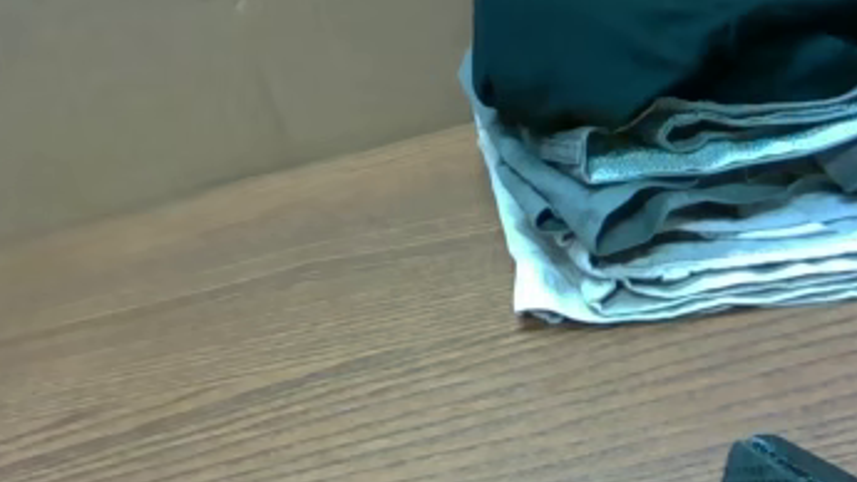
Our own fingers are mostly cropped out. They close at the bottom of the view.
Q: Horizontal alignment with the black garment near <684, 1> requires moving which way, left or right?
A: Confirmed: right.
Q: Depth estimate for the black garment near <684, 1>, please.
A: Looks like 13.9 inches.
